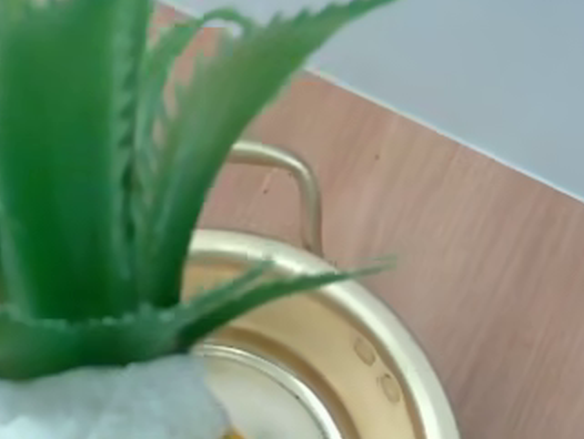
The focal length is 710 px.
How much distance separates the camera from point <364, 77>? 0.350 m from the camera.
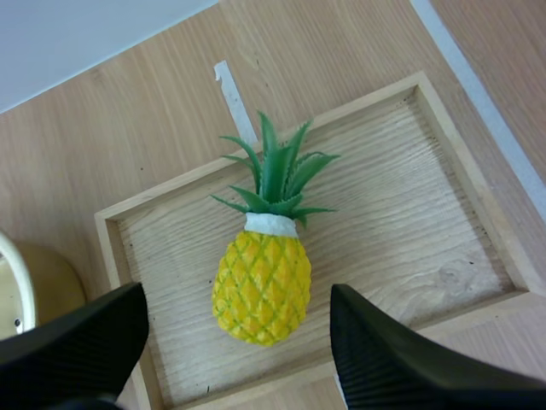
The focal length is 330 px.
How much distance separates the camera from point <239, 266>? 0.181 m from the camera.
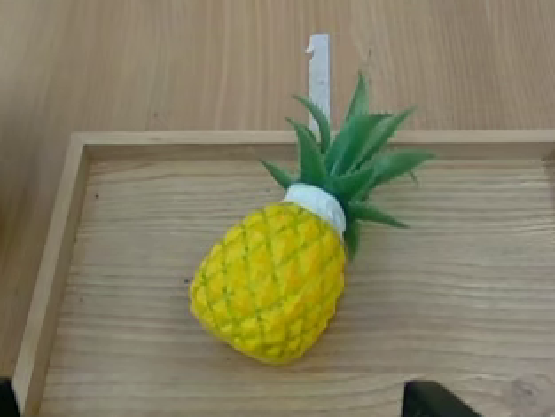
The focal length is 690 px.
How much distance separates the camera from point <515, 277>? 0.321 m from the camera.
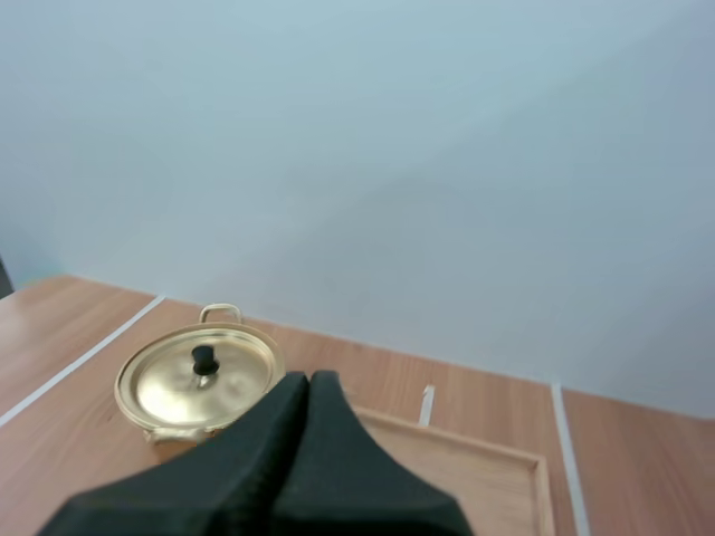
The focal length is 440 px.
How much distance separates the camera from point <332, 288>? 0.613 m from the camera.
